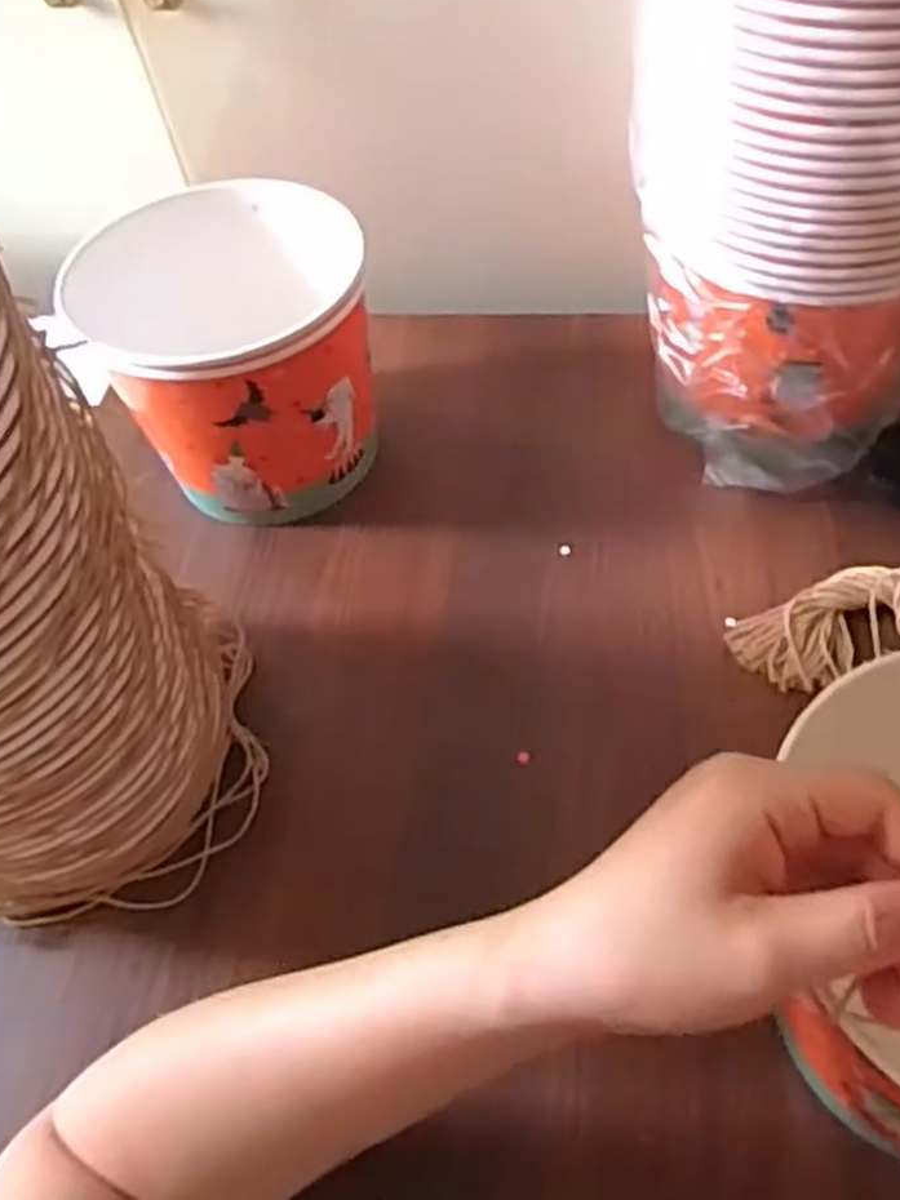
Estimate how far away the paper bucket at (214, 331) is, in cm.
56.9
